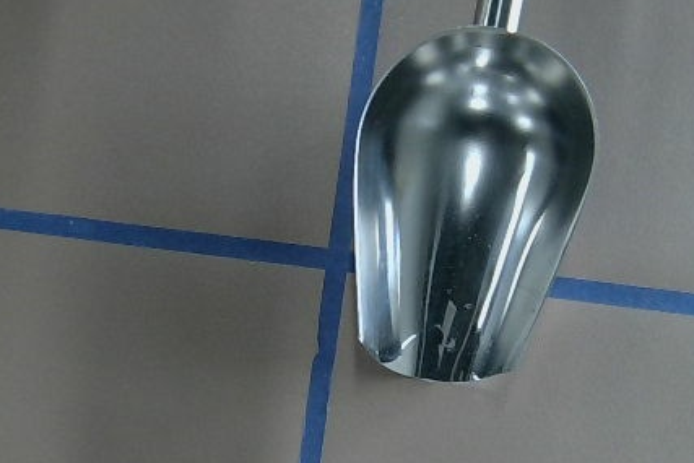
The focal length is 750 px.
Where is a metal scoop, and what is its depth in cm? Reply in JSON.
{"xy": [473, 215], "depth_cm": 31.8}
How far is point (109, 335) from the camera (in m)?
0.36
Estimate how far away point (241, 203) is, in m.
0.35
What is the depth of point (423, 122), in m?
0.32
